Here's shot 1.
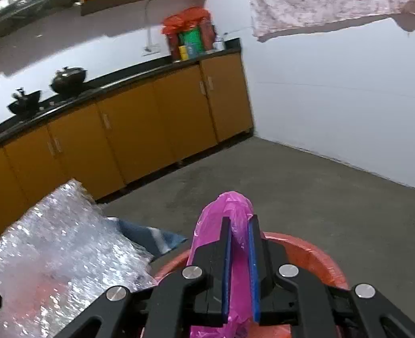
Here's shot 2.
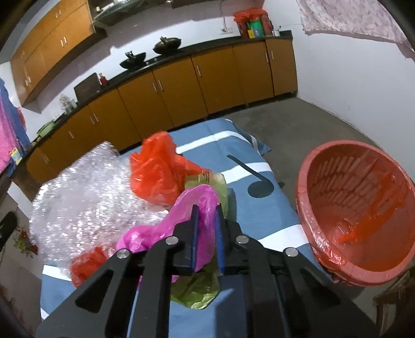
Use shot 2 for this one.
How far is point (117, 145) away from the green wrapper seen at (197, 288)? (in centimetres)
177.5 cm
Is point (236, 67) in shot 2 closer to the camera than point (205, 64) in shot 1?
yes
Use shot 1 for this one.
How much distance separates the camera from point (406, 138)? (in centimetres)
89.9 cm
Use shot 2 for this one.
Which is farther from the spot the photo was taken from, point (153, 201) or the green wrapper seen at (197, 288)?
point (153, 201)
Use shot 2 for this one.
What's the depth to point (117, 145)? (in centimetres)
155.8 cm
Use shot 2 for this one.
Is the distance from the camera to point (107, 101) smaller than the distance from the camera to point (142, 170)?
no
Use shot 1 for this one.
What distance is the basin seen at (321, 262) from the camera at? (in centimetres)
29.5 cm
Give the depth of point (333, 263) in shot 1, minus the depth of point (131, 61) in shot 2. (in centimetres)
-91.1 cm
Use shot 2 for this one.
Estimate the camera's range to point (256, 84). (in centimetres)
146.2 cm
